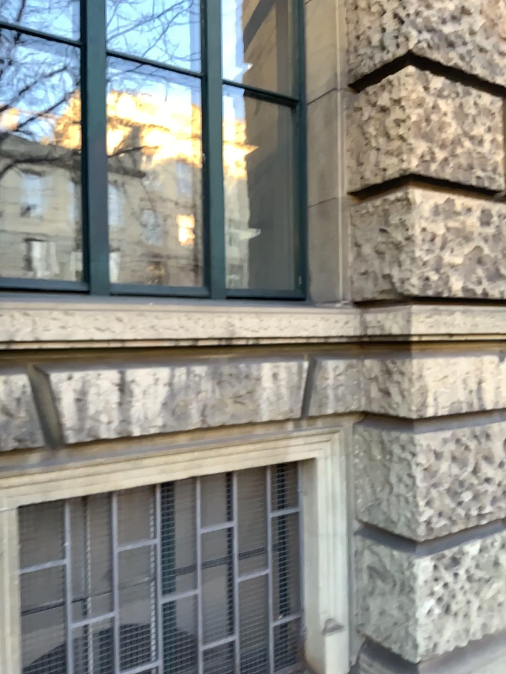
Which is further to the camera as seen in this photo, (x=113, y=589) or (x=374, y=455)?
(x=374, y=455)

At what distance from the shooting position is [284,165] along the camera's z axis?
3.51 metres

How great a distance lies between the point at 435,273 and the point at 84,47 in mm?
1726

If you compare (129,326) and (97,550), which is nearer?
(129,326)

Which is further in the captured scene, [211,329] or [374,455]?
[374,455]

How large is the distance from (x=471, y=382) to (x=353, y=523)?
2.72ft

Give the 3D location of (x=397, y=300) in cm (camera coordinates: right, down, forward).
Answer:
(63, -13, 244)

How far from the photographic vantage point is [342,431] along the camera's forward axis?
2549 millimetres

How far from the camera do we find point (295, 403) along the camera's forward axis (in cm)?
239

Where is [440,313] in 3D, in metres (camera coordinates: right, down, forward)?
(0.81, -0.07, 2.42)

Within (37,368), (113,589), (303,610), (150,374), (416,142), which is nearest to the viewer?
(37,368)

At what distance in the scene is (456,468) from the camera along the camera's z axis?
246 centimetres

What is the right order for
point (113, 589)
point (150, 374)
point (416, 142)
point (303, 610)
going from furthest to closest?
point (303, 610), point (416, 142), point (113, 589), point (150, 374)

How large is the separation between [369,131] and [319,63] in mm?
557

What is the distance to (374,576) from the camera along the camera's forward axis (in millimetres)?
2506

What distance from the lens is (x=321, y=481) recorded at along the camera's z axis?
2562 millimetres

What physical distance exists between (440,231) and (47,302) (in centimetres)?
164

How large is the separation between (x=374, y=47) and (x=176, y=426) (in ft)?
6.18

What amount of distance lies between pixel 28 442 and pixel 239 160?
2.44m

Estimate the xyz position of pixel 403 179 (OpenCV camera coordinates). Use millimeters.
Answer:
(655, -653, 2449)

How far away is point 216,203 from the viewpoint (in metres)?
2.53

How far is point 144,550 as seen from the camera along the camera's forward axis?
2.21 metres

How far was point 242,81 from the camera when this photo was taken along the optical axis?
3.72m
